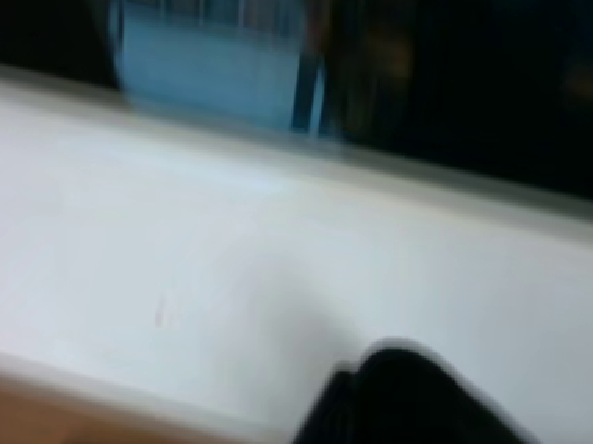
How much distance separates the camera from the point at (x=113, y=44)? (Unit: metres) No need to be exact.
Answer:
Maybe 0.48 m.
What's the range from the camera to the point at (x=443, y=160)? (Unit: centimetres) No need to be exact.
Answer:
Its depth is about 44 cm.
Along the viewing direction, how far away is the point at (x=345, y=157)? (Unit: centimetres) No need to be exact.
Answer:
The camera is 46 cm from the point at (x=345, y=157).
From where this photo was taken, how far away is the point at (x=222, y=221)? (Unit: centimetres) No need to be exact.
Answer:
It's 49 cm away.
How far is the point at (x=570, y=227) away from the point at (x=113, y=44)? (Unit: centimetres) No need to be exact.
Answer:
I'd say 44 cm.
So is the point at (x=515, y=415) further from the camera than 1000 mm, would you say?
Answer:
No.
